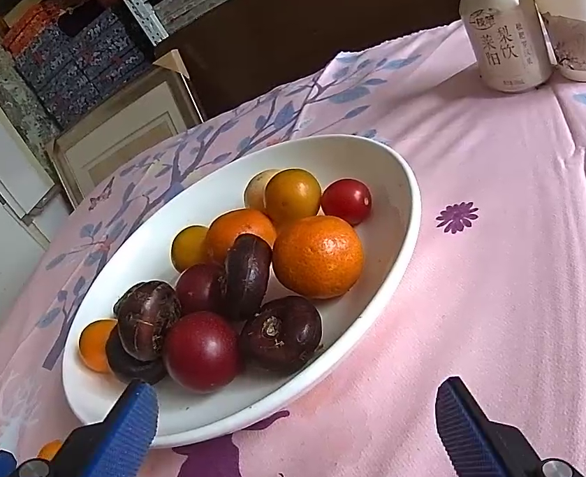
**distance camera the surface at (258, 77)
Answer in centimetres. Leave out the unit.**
114.2

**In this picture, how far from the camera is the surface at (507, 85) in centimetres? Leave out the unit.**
30.4

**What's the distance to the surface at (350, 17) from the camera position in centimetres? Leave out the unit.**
99.7

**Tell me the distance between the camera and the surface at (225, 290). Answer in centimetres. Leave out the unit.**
20.6

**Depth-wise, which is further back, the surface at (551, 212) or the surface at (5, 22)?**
surface at (5, 22)

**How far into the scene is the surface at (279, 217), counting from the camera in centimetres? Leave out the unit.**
26.4

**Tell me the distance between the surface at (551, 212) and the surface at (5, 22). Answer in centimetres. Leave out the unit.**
180.0

